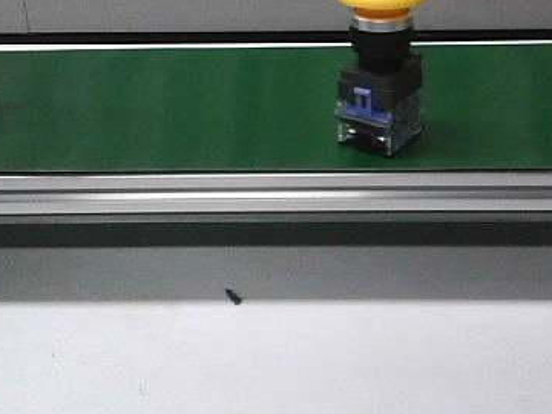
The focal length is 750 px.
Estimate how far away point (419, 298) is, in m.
0.360
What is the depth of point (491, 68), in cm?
43.5
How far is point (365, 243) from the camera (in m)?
0.401
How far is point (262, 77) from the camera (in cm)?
43.4
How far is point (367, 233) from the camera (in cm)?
40.9
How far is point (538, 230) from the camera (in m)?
0.409
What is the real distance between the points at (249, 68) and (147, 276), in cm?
13.6
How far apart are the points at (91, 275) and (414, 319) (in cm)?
16.3
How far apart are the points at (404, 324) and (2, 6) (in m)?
0.521
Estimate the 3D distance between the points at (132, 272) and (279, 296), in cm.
7.8
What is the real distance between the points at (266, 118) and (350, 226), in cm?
7.9
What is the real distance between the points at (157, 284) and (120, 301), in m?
0.019
